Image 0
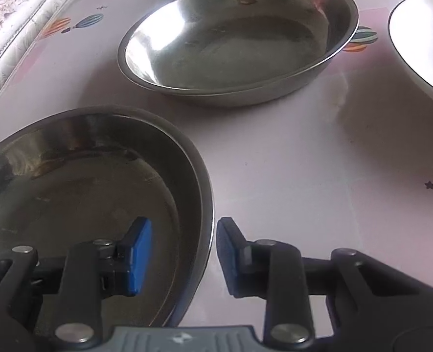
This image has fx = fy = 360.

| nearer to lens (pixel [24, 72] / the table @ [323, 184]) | The table @ [323, 184] |
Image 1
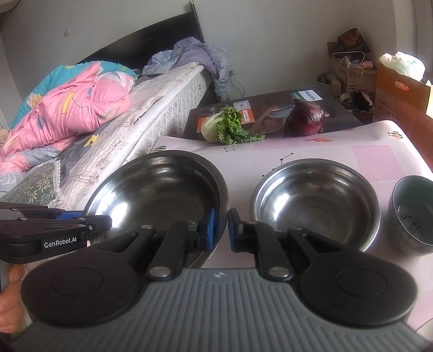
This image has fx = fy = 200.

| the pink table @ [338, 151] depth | 33.5 centimeters |
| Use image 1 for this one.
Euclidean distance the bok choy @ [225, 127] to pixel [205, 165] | 33.8 centimeters |
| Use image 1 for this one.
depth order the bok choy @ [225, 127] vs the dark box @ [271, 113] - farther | The dark box |
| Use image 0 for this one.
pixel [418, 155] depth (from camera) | 19.2 centimeters |
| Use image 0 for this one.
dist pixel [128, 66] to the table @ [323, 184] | 17.0 centimeters |
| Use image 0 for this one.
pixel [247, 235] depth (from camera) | 18.9 centimeters |
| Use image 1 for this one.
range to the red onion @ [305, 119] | 43.9 centimeters |
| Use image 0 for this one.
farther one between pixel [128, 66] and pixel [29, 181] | Pixel [128, 66] |
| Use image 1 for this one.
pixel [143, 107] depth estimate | 65.4 centimeters |
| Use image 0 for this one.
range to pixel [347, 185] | 19.3 centimeters |
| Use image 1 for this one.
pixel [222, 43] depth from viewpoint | 146.5 centimeters |
